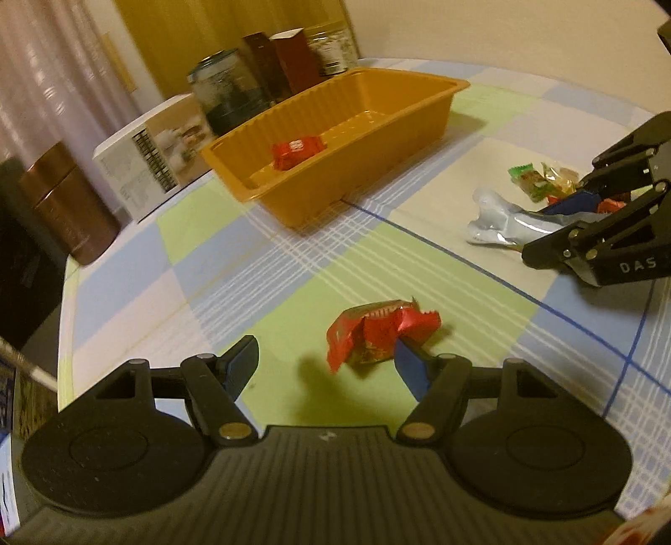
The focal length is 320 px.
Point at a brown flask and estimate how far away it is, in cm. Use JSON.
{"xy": [80, 224], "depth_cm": 37.4}
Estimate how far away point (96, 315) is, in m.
0.308
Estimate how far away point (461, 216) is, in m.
0.240
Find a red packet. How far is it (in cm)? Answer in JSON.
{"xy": [364, 333], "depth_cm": 15.7}
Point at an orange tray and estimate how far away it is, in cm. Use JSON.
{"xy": [388, 103], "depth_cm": 39.4}
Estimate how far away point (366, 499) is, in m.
0.042
